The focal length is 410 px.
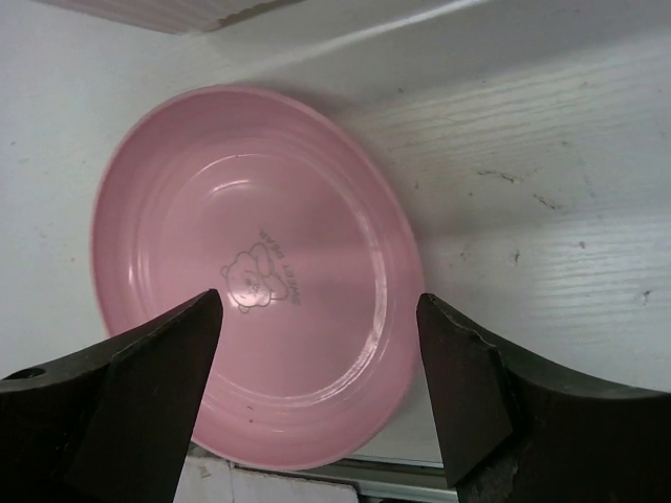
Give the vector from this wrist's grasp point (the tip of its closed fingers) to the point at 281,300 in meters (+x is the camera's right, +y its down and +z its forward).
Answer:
(-0.023, 0.006, 0.070)

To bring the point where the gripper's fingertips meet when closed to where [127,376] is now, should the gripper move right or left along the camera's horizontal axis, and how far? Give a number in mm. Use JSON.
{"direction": "left", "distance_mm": 36}

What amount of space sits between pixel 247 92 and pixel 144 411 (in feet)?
0.471

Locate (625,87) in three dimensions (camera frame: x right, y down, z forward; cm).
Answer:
(10.6, -6.2, 14.9)

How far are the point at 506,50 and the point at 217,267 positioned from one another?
17.6cm

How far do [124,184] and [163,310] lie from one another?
3.09 inches

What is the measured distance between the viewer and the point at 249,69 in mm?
204

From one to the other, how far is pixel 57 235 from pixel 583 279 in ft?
1.058

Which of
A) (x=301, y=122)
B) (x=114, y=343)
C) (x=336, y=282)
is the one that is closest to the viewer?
(x=114, y=343)

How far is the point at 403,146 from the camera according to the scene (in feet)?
0.602

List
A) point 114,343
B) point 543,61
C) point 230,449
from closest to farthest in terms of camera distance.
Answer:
1. point 114,343
2. point 543,61
3. point 230,449

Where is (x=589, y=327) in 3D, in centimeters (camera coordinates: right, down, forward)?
(10.6, 2.9, 17.0)

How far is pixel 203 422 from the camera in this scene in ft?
0.791

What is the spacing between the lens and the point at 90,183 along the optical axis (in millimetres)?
262

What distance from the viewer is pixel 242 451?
0.228 m

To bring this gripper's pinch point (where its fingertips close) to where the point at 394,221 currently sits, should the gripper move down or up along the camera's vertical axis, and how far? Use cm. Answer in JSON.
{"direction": "up", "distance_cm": 3.2}

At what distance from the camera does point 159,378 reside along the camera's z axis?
9.8 cm

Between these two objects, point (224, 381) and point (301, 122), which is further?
point (224, 381)

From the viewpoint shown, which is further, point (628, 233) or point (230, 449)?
point (230, 449)

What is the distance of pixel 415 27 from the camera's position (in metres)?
0.171

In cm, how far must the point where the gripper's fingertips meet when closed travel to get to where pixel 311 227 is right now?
6.2

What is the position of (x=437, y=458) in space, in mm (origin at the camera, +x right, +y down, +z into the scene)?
(52, 103, 209)

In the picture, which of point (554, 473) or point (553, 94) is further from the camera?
point (553, 94)

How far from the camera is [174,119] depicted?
212 millimetres

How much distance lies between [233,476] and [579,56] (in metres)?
0.293

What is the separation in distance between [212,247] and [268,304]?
4.6 centimetres

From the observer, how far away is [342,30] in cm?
18.3
